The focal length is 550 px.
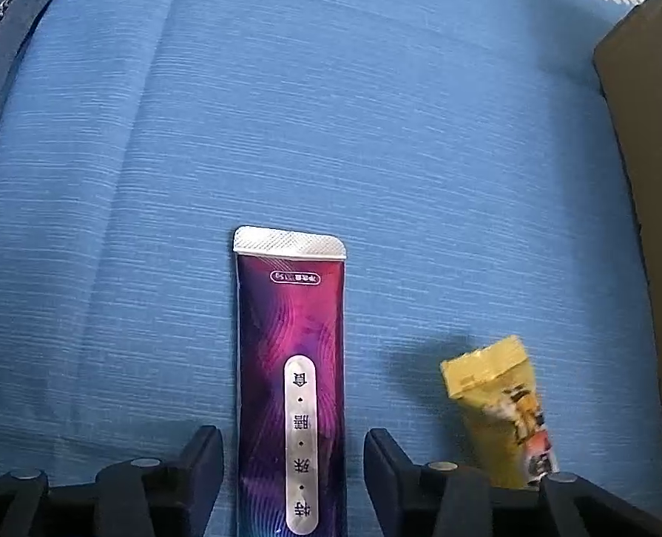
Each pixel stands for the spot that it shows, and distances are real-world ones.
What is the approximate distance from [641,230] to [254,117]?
207 mm

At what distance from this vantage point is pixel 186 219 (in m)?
0.201

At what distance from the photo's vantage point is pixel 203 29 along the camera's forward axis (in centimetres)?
24.0

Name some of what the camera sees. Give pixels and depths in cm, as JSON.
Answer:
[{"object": "blue cover", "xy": [311, 108], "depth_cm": 23.6}, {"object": "purple snack stick", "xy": [291, 405], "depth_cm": 17.3}]

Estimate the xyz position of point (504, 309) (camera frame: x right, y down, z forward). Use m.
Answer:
(0.073, 0.017, 0.222)

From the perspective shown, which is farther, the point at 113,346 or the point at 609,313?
the point at 609,313

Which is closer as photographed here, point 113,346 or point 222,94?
point 113,346

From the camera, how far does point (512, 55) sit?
0.290 m

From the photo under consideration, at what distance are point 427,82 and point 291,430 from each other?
0.595 feet

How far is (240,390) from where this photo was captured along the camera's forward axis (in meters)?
0.178

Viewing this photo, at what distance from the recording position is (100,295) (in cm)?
18.3

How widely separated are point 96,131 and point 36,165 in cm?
2.8

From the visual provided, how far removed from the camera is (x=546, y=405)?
0.691ft

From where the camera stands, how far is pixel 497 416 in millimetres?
175

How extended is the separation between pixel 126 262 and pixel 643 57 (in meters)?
0.294

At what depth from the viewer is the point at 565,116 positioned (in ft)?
0.928

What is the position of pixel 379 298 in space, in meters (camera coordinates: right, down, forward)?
(0.018, 0.011, 0.209)

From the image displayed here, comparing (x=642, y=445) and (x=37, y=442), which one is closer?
(x=37, y=442)
